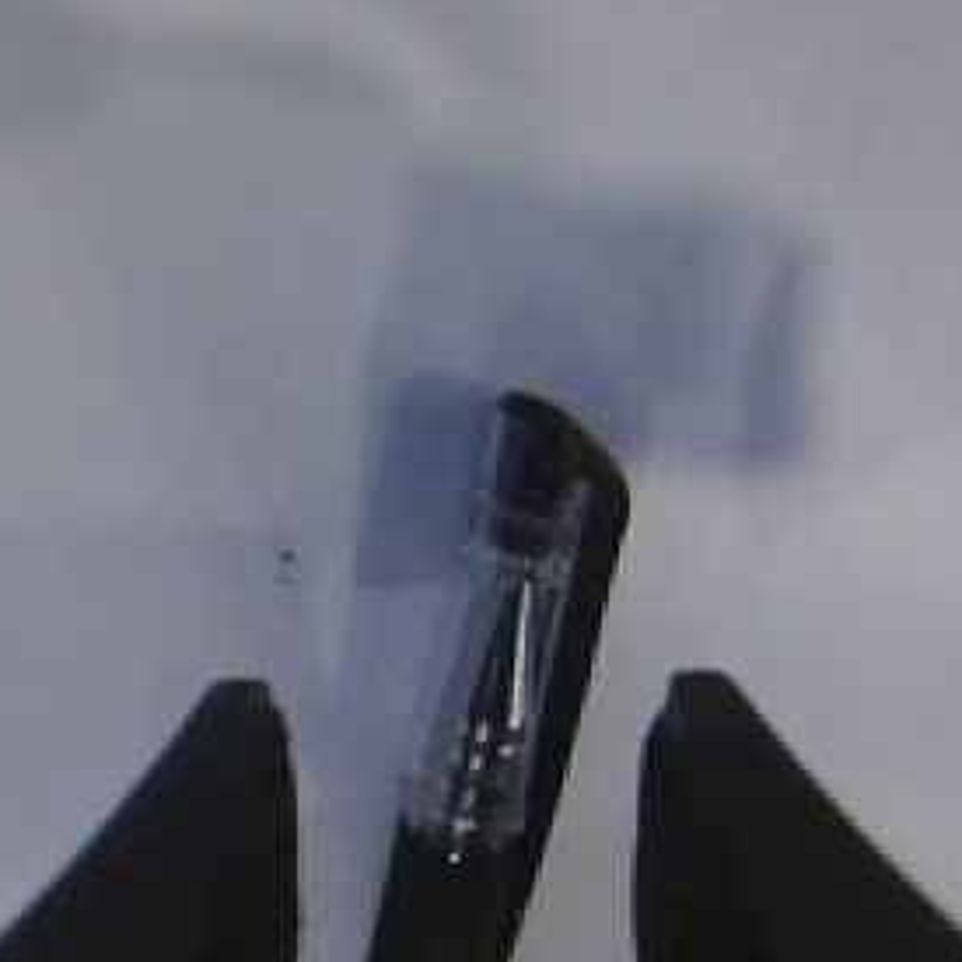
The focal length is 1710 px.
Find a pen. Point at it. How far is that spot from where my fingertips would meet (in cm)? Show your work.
Where the fingertips would meet: at (459, 725), depth ~ 12.1 cm
Pen: at (522, 578), depth ~ 13.5 cm
Forward = object depth - fingertip depth = 13.5 - 12.1 = 1.4 cm
Right of the fingertips ~ 0.5 cm
Down from the fingertips ~ -0.9 cm
Distance = sqrt(forward**2 + right**2 + down**2) = sqrt(1.4**2 + 0.5**2 + (-0.9)**2) = 1.7 cm
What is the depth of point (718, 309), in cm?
14.0
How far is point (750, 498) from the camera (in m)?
0.144
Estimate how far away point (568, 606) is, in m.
0.136
